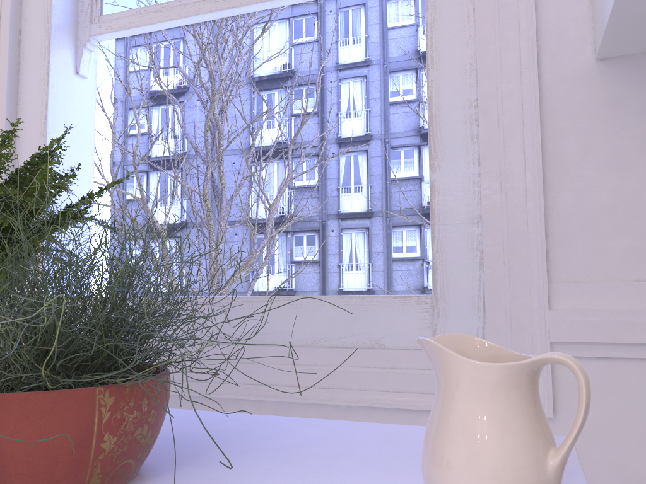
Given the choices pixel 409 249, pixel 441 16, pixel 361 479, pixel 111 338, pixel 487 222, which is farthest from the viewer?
pixel 409 249

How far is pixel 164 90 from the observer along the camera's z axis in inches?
135

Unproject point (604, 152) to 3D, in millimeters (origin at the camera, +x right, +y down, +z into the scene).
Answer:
(508, -163, 1012)

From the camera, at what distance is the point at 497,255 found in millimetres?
1058

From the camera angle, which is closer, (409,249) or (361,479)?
(361,479)

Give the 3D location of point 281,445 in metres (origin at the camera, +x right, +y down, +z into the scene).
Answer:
(-0.05, 0.26, 0.71)

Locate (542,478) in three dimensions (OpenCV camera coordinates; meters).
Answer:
(0.17, 0.18, 0.43)

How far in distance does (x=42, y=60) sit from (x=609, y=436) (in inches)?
63.8

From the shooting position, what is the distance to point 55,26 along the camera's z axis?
1.55 metres

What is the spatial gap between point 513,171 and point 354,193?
3638 millimetres

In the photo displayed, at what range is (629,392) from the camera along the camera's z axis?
966 millimetres

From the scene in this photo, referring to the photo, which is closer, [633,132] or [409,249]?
[633,132]

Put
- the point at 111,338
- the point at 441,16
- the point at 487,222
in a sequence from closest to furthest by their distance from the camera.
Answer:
the point at 111,338 → the point at 487,222 → the point at 441,16

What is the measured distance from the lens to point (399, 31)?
4669 millimetres

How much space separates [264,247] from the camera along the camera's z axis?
3128 mm

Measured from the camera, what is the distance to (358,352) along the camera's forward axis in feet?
3.72

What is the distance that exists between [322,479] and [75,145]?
1353 mm

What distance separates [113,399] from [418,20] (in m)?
4.66

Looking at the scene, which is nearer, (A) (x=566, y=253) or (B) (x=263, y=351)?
(A) (x=566, y=253)

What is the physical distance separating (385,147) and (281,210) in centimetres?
105

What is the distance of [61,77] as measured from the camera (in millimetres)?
1565

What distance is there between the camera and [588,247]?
1007 mm

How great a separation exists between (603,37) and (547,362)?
722 millimetres
